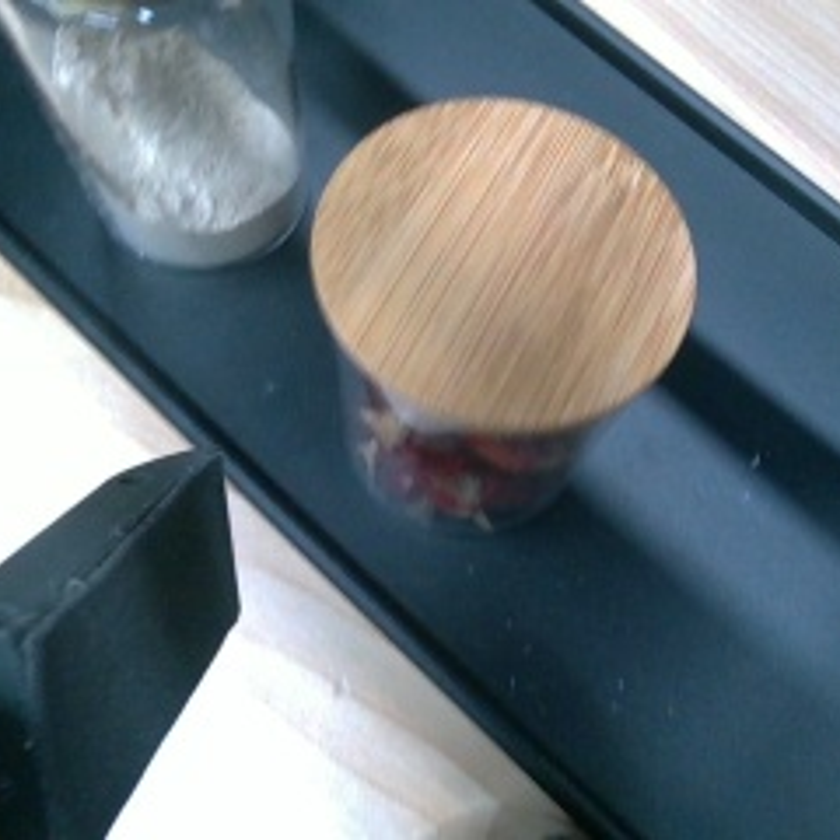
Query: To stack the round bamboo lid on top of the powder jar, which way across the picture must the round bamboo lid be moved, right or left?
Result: left
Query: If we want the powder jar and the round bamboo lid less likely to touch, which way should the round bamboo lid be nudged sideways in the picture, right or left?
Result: right
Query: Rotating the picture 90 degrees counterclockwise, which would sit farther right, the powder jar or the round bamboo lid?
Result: the round bamboo lid
